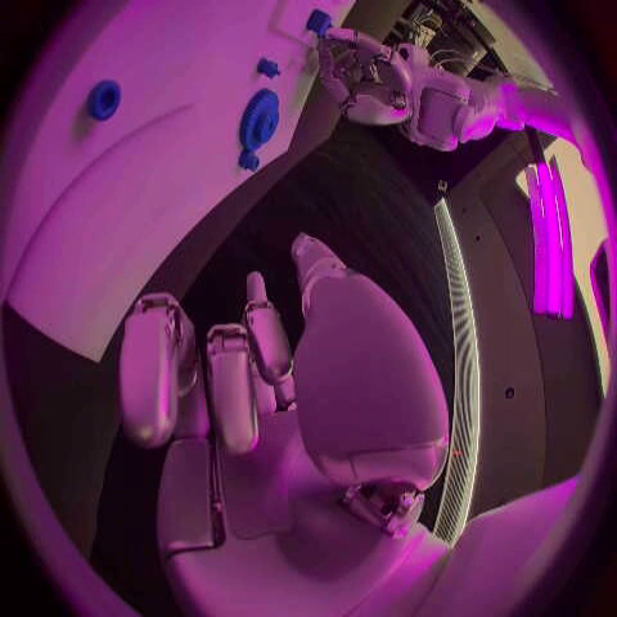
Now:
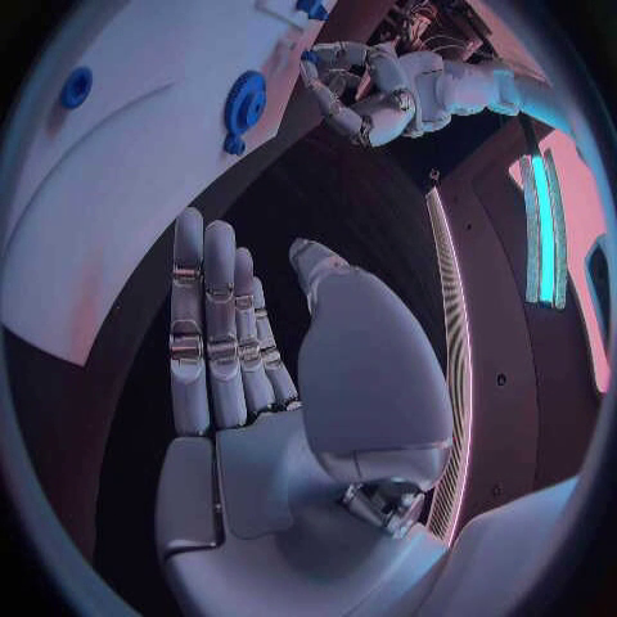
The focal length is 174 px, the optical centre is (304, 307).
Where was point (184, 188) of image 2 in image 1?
[201, 200]
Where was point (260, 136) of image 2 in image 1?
[273, 151]
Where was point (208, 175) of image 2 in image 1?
[224, 188]
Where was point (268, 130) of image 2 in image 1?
[280, 145]
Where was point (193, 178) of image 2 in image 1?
[209, 191]
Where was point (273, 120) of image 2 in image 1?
[285, 135]
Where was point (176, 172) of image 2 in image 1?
[194, 185]
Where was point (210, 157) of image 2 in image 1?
[225, 171]
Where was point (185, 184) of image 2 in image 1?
[202, 197]
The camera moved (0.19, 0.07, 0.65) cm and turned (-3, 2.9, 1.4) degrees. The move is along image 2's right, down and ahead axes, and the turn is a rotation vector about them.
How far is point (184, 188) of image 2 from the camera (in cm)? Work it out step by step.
Match in image 1: (201, 200)
Lens distortion: too large to triangulate
Depth by eye: about 13.3 cm
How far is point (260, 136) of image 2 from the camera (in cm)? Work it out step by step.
Match in image 1: (273, 151)
Lens distortion: too large to triangulate
Depth by eye: about 22.0 cm
